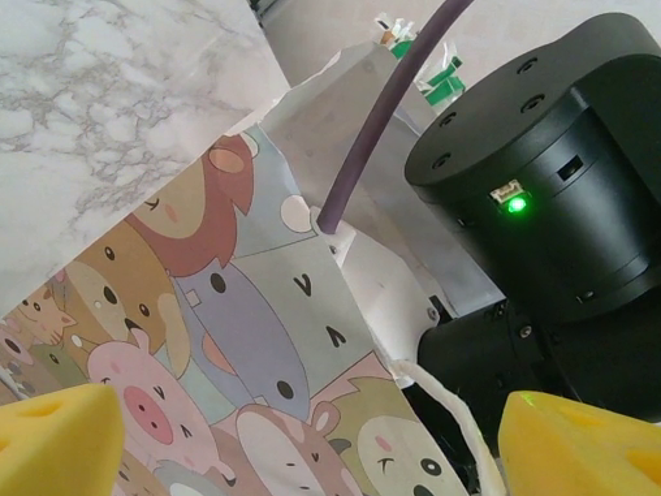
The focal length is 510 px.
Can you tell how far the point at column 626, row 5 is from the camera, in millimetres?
I'd estimate 553 mm.
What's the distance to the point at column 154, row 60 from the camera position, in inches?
20 in, roughly.
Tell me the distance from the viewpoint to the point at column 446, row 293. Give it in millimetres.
261 mm from the camera.
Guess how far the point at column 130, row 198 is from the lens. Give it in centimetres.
Maybe 42 cm.
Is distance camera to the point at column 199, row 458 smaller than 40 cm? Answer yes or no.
yes
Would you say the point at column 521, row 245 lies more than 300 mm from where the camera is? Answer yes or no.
no
